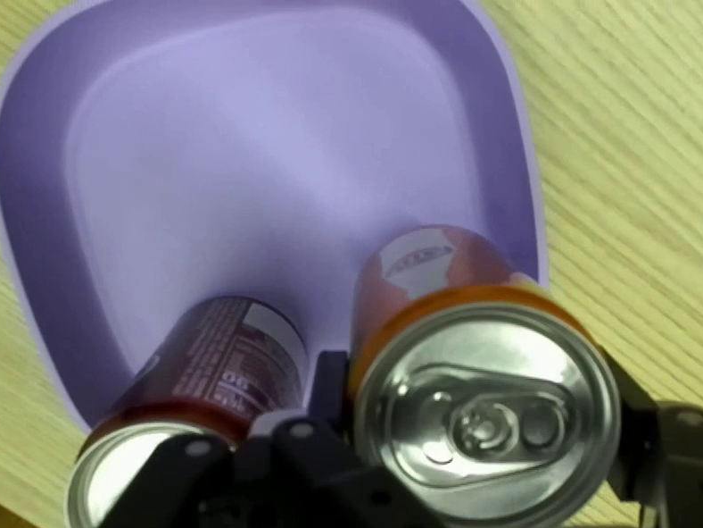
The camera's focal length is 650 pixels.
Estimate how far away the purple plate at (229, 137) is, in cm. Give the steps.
Physical size ~ 18.1 cm
Edge pixels: (2, 242), (516, 77)
Size in the image = sqrt((516 - 2)**2 + (242 - 77)**2) = 540 px
Depth = focal length * physical size / size in the image = 650 * 18.1 / 540 = 21.8 cm
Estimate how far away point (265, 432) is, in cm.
12.8
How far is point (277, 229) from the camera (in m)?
0.250
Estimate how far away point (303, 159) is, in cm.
24.2
